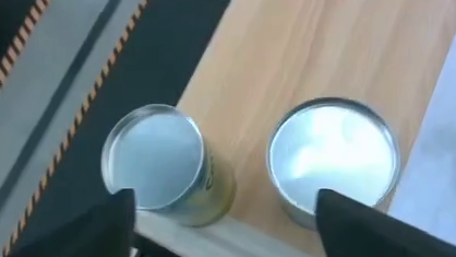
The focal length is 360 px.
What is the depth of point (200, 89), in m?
0.332
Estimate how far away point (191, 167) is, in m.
0.204
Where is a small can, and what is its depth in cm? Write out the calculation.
Location: (159, 161)
Edges: (145, 209), (196, 126)
Size in the image = √((196 − 145)² + (209 − 126)²) = 97 px
Actual size ≈ 5.7 cm
Distance from the camera = focal length × actual size / size in the image = 360 × 5.7 / 97 = 21.2 cm
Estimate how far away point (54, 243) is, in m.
0.070
